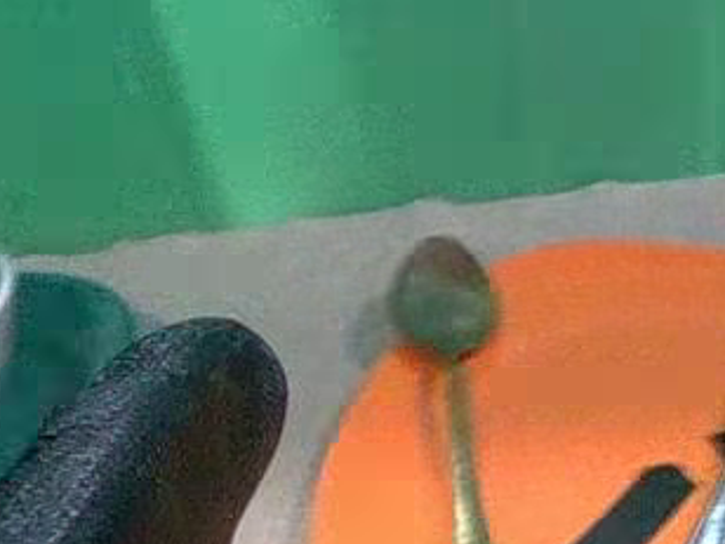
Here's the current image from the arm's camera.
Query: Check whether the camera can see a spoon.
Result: Yes.
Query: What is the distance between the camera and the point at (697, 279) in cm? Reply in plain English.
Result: Looks like 34.2 cm.
